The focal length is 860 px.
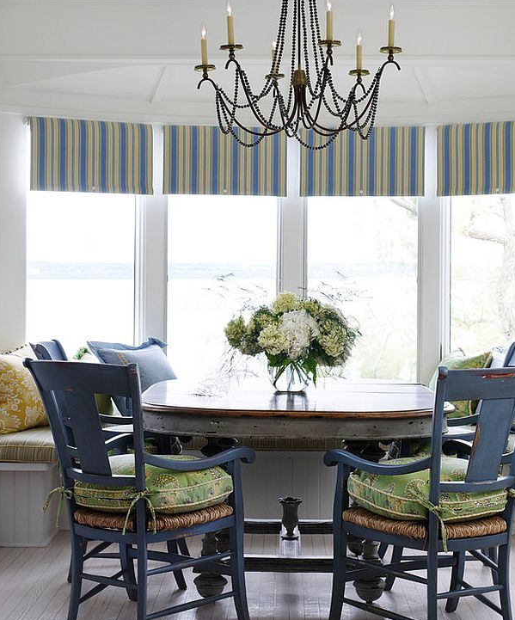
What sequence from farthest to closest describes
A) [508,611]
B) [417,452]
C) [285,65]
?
[285,65] → [417,452] → [508,611]

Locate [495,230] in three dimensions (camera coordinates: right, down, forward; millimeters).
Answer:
(1502, -498, 5384)

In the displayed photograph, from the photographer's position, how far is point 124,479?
10.1 feet

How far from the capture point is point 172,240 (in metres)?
5.55

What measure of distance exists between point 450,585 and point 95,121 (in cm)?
343

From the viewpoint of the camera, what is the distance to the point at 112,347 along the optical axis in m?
4.96

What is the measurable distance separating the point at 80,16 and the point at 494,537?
3.47 meters

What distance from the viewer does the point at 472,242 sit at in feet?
17.9

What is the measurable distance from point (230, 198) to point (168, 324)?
904mm

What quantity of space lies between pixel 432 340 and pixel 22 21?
10.1 ft

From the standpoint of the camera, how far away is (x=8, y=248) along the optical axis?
5116 mm

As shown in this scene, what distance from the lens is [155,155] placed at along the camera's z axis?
18.0ft

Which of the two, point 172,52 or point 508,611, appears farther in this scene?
point 172,52

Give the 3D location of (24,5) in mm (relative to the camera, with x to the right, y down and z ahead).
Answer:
(-1285, -1679, 4745)

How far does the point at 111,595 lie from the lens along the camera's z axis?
368 centimetres

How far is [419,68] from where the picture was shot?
5160 millimetres

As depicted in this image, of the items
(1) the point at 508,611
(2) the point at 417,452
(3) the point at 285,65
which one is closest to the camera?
(1) the point at 508,611

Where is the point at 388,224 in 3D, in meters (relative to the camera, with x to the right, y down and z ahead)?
(0.85, -0.55, 5.55)

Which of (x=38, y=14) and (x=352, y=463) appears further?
(x=38, y=14)

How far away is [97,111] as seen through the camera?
5359 millimetres

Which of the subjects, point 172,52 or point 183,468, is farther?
point 172,52

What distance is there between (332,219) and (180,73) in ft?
4.36

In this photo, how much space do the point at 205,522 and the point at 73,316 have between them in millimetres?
2538
